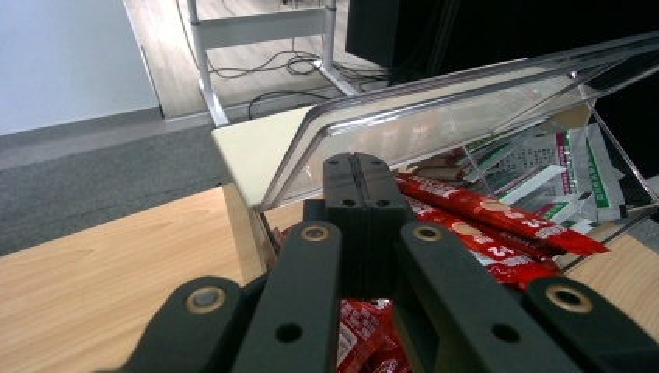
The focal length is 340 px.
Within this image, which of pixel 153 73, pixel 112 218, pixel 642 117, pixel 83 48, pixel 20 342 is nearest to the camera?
pixel 20 342

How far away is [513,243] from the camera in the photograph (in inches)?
6.46

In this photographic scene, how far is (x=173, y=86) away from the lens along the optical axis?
195.0cm

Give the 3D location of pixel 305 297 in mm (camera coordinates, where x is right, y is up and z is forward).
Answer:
(-4, -19, 58)

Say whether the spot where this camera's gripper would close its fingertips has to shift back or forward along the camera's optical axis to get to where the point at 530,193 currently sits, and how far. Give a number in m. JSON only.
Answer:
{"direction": "forward", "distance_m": 0.113}

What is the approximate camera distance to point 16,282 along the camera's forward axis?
0.375 metres

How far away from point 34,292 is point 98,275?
61mm

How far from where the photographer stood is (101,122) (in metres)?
1.629

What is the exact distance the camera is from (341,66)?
234.4 centimetres

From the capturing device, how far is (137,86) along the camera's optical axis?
5.146 feet

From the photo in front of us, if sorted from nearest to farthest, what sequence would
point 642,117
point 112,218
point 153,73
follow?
point 642,117, point 112,218, point 153,73

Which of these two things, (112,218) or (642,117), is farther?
(112,218)

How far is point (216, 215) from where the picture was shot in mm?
464

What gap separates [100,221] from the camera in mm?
1207

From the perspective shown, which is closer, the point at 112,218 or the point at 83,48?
the point at 112,218

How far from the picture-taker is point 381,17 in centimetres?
164.8

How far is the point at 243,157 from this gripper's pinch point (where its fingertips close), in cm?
7.6

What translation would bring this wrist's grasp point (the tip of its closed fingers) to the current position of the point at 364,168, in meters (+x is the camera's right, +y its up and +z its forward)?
(0.007, 0.001, 0.005)

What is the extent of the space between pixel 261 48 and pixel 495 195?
2507 millimetres

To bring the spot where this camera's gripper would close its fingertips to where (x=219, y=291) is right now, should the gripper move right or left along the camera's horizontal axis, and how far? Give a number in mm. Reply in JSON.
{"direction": "left", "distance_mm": 25}

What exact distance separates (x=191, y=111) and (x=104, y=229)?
1.481 meters

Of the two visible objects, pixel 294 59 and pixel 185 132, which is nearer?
pixel 185 132

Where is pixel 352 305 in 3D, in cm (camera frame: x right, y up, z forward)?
(0.9, -4.6, 13.0)

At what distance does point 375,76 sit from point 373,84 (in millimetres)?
112

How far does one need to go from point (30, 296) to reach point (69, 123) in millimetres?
1492

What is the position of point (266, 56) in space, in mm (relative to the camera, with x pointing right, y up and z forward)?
(-442, 911, 2357)

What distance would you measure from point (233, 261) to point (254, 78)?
1.898 meters
